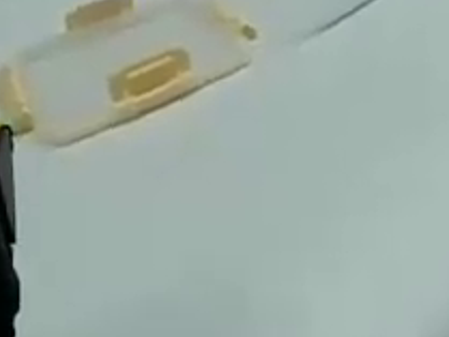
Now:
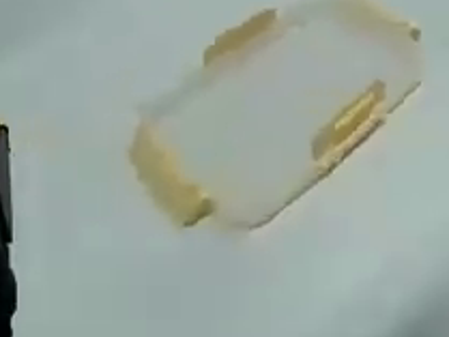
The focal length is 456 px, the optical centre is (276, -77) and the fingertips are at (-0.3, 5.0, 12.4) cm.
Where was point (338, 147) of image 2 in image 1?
[139, 96]
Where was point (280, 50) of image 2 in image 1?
[133, 31]
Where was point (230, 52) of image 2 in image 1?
[92, 25]
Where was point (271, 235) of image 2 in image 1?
[77, 153]
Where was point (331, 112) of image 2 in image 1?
[127, 66]
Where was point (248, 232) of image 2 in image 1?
[55, 148]
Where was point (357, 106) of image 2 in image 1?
[152, 64]
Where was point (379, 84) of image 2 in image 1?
[181, 52]
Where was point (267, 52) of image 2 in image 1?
[123, 32]
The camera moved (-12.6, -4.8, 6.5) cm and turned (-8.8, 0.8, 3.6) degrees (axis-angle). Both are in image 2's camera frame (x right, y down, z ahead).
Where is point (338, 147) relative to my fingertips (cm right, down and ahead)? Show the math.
In image 1: (139, 96)
Lens distortion: too large to triangulate
Depth by eye ≈ 23.1 cm
Right of the camera ≈ 3.4 cm
Down from the camera ≈ 12.5 cm
From the fingertips = (right, down, depth) - fingertips = (3.4, 12.5, 23.1) - (-0.3, 5.0, 12.4) = (3.7, 7.5, 10.7) cm
Between the fingers? no
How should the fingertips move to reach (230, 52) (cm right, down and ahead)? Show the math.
In image 1: (92, 25)
Lens distortion: too large to triangulate
Depth by eye ≈ 29.3 cm
Right of the camera ≈ -3.0 cm
Down from the camera ≈ 8.6 cm
From the fingertips = (right, down, depth) - fingertips = (-3.0, 8.6, 29.3) - (-0.3, 5.0, 12.4) = (-2.7, 3.6, 16.9) cm
Between the fingers? no
